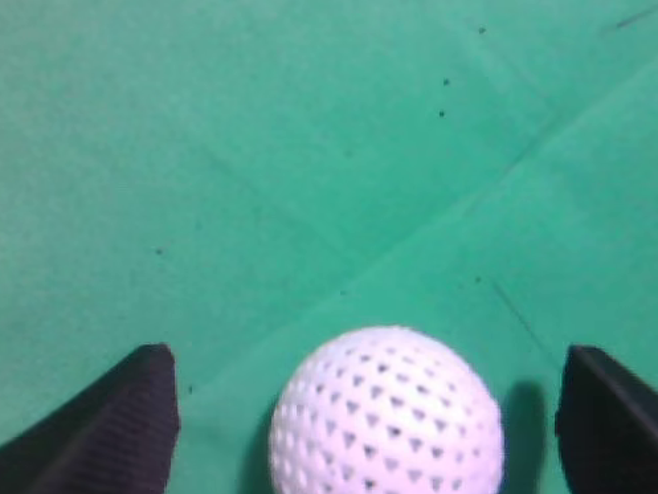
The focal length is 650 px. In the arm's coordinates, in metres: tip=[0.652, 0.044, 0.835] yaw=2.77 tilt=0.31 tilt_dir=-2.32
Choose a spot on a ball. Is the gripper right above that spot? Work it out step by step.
Ball: pixel (385, 425)
Where the gripper would land: (373, 395)
Gap right in the picture: about -0.002 m
Gap up in the picture: about 0.005 m (as if seen from straight overhead; perspective puts the point's pixel below the landing spot)
Picture right, in the arm's axes = (cos(yaw), sin(yaw)) = (cos(2.77), sin(2.77)) = (-0.932, 0.363)
Picture up, in the arm's axes = (-sin(yaw), cos(yaw)) = (-0.363, -0.932)
Move = gap right * picture right + gap up * picture up = -0.002 * (-0.932, 0.363) + 0.005 * (-0.363, -0.932) = (0.000, -0.005) m
Target = tip + move = (0.652, 0.044) + (0.000, -0.005) = (0.652, 0.039) m
Distance to move = sqrt(0.000^2 + (-0.005)^2) = 0.005 m
Lined up (within 0.02 m)? 0.005 < 0.02, so yes
